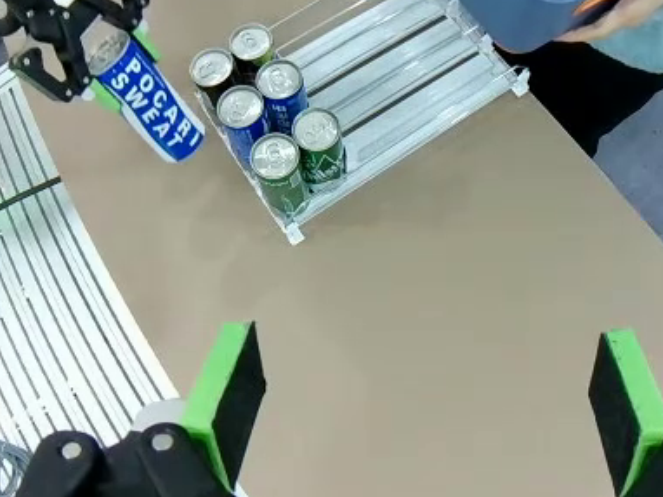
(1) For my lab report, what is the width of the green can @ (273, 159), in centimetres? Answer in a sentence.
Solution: To grasp the green can @ (273, 159), the gripper must open about 4.6 centimetres.
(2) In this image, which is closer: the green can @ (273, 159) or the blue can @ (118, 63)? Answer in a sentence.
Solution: Between the green can @ (273, 159) and the blue can @ (118, 63), the lens is nearest to the blue can.
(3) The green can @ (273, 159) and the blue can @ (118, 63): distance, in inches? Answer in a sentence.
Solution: From the green can @ (273, 159) to the blue can @ (118, 63) it is 8.1 inches.
